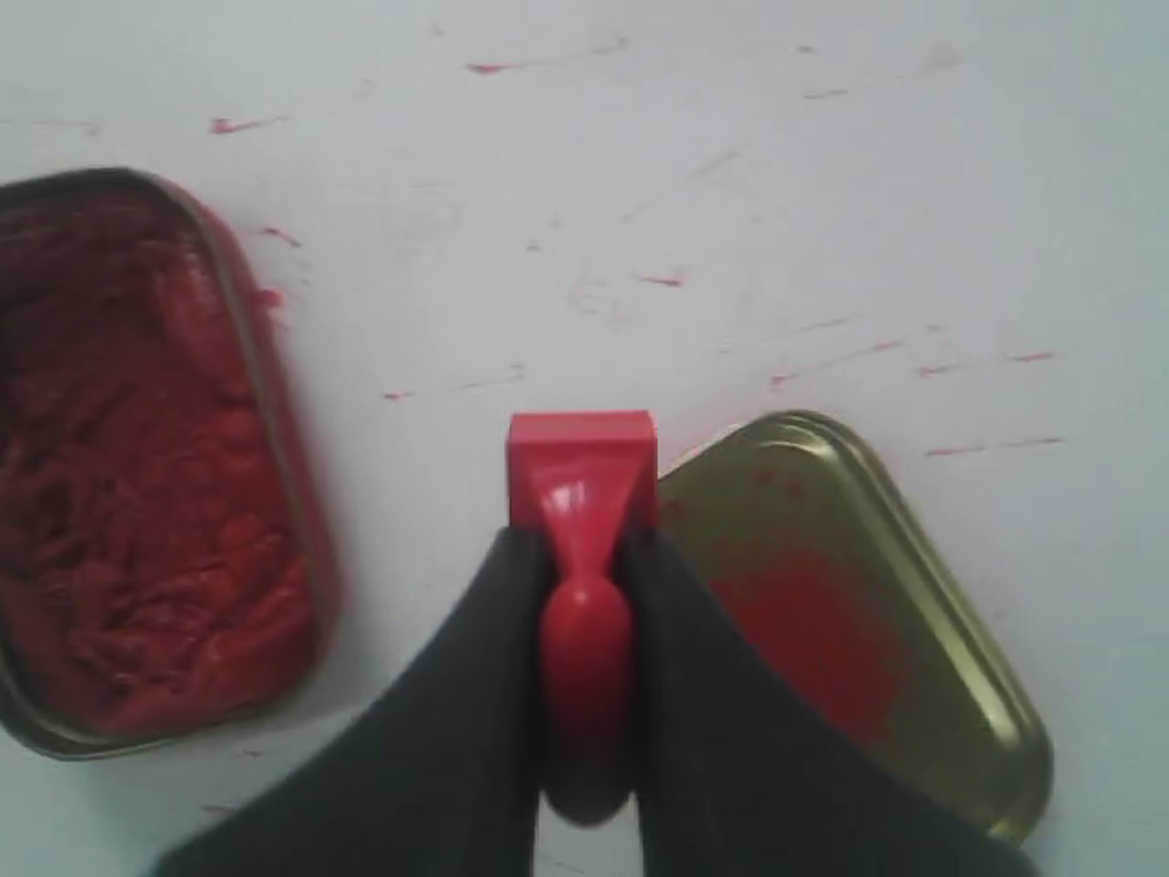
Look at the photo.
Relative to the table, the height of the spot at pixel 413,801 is 17 cm.
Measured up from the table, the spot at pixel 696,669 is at 15 cm.
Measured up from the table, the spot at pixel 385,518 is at 0 cm.
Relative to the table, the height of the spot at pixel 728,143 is 0 cm.
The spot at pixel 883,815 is 17 cm above the table.
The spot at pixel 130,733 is 2 cm above the table.
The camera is 23 cm above the table.
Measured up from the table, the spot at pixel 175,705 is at 2 cm.
